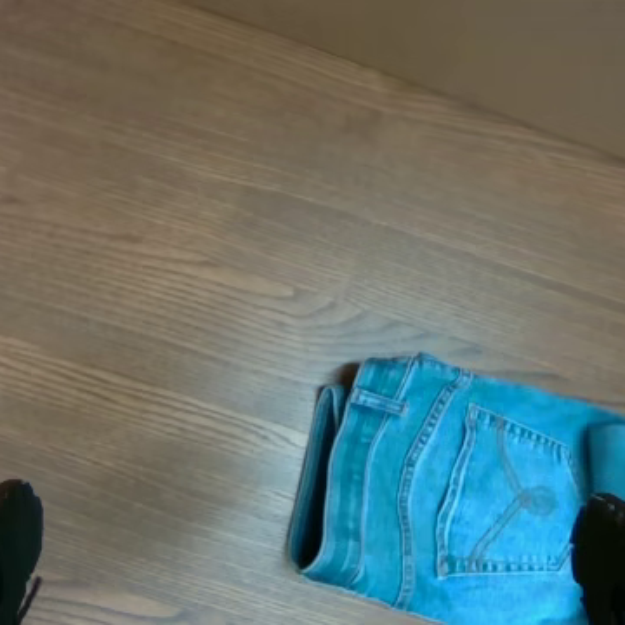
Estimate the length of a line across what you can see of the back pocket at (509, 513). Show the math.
Real span ≈ 12.7 cm
Edge pixels: (492, 573), (533, 431)
Apparent span = √((533 − 492)² + (573 − 431)²) = 148 px
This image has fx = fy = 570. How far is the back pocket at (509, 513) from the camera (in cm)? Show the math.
Distance from the camera = focal length × real span / apparent span = 570 × 12.7 / 148 = 48.9 cm
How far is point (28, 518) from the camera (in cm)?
9.4
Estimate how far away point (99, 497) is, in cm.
46.0
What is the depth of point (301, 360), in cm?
51.1
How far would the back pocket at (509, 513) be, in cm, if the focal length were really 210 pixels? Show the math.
Distance from the camera = focal length × real span / apparent span = 210 × 12.7 / 148 = 18.0 cm
